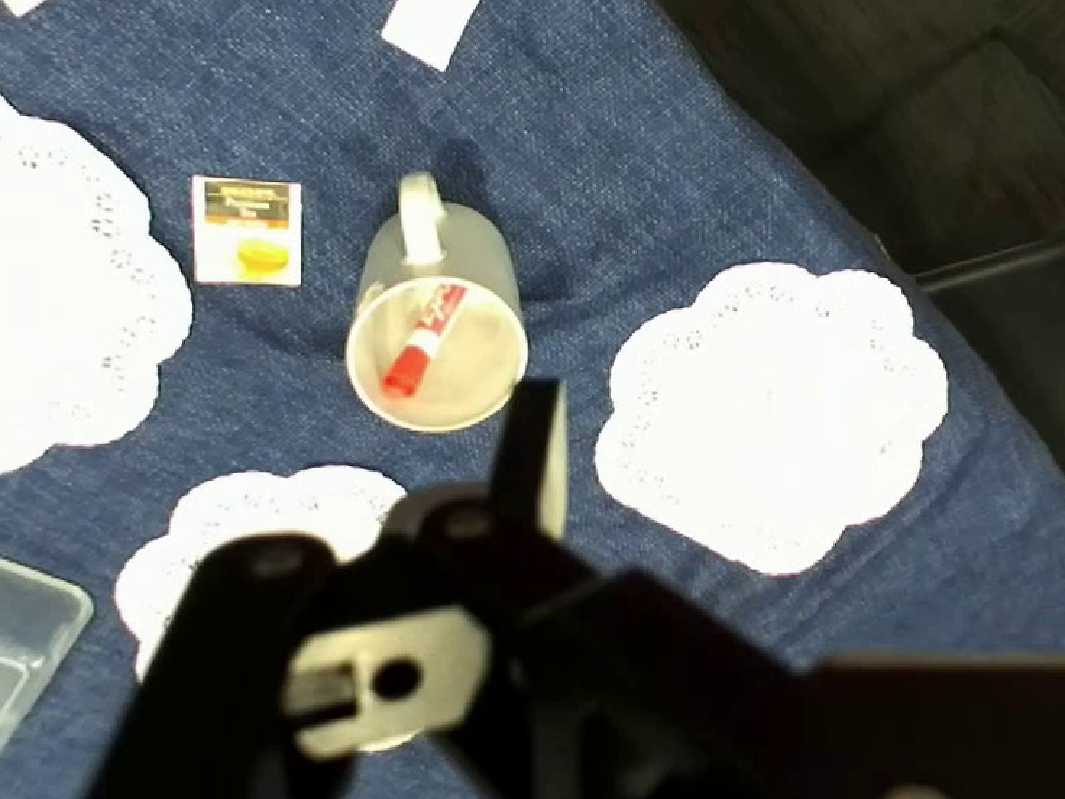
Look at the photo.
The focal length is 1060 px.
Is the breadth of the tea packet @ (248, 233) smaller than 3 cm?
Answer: No
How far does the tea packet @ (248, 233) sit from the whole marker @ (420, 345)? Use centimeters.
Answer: 15.3 cm
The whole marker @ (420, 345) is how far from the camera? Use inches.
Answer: 21.1 in
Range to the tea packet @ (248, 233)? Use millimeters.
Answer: 613 mm
